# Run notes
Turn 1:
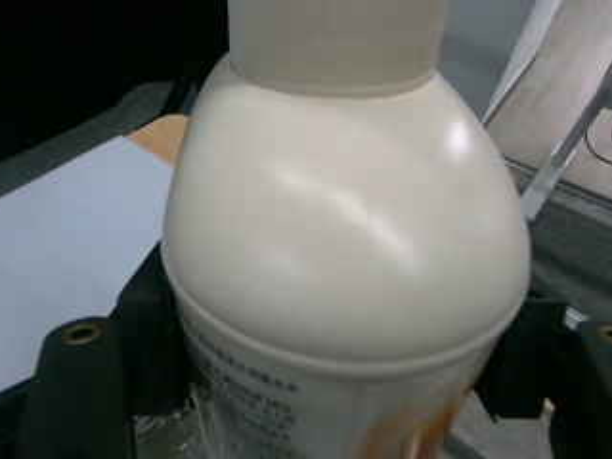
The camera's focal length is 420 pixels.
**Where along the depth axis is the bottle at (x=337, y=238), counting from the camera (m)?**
around 0.06 m

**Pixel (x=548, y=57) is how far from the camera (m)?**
around 2.11 m

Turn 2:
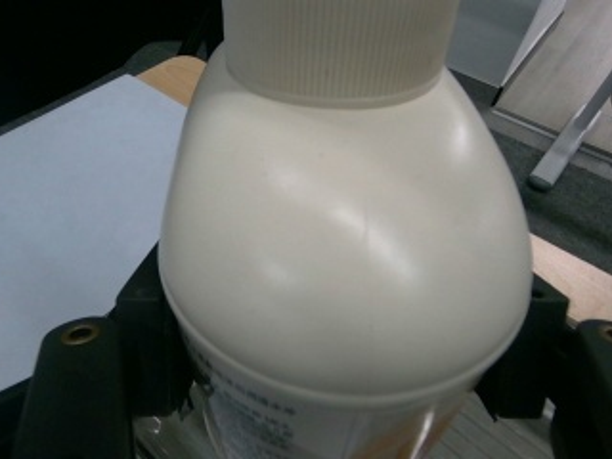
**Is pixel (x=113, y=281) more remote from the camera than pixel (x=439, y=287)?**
yes

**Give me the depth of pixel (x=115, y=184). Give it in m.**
around 0.32 m

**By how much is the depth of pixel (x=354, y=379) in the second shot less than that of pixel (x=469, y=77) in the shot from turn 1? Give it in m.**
1.42 m

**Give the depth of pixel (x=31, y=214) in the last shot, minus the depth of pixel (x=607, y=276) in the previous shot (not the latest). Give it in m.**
-0.92 m

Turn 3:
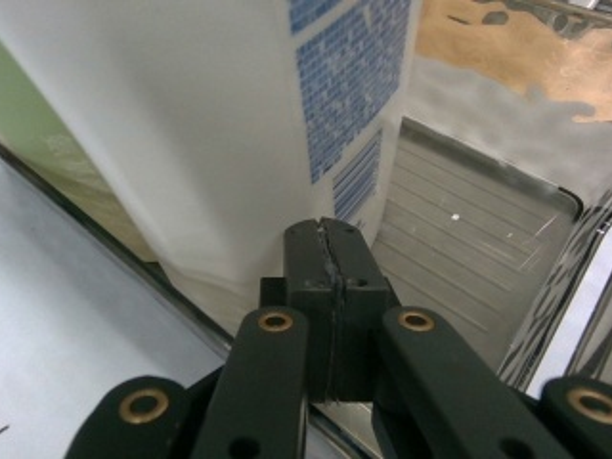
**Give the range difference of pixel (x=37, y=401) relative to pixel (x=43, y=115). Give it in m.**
around 0.05 m

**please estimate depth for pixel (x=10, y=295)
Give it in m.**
around 0.18 m

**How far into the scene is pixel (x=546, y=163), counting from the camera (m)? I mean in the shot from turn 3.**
around 0.19 m

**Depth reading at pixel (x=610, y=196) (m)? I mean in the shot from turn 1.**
around 1.45 m

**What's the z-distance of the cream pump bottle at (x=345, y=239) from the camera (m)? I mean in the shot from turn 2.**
around 0.06 m

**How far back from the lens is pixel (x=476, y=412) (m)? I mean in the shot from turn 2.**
around 0.23 m

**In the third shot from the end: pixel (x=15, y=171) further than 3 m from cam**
no

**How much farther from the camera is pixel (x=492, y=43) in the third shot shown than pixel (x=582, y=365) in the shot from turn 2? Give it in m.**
0.10 m

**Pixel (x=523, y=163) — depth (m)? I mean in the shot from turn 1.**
around 1.53 m

